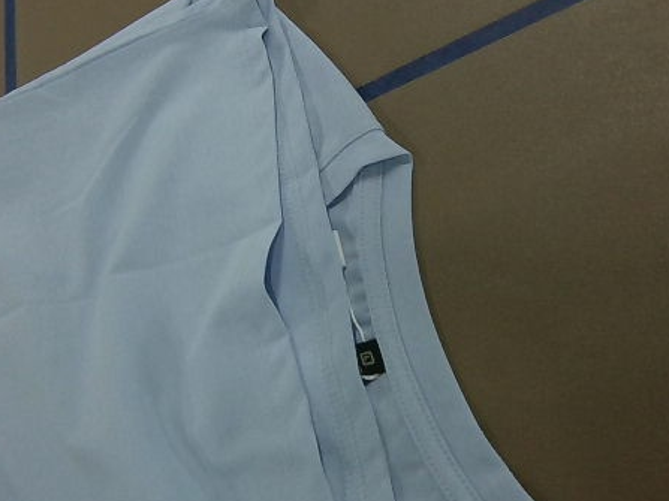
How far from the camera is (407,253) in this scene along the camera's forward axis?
298 millimetres

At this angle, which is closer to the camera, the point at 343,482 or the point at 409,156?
the point at 343,482

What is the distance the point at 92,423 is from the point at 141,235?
97 millimetres

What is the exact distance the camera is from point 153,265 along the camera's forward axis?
0.36 meters

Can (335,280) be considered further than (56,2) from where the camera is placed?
No

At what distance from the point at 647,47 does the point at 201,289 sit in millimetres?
227

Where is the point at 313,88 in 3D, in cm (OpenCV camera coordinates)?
(-1.0, -8.1, 34.3)

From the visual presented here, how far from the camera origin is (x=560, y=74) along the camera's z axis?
291mm

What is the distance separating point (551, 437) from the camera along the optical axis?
253 millimetres

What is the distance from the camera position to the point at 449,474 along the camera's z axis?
0.26 m

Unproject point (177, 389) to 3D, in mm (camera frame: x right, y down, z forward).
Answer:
(-74, 65, 330)

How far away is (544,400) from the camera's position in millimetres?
258

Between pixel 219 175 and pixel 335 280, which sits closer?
pixel 335 280

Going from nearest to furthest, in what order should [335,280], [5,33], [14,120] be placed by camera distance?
1. [335,280]
2. [14,120]
3. [5,33]

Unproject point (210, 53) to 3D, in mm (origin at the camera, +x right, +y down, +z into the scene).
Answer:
(-69, -110, 383)

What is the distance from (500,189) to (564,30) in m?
0.08

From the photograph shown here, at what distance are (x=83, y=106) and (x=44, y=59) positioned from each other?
0.215 feet

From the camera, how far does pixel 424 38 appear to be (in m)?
0.33

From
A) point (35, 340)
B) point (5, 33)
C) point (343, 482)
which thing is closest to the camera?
point (343, 482)

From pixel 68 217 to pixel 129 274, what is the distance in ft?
0.21

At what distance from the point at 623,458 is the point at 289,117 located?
0.21 meters

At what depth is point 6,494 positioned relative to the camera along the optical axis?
357 mm

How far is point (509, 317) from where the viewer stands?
0.893 feet
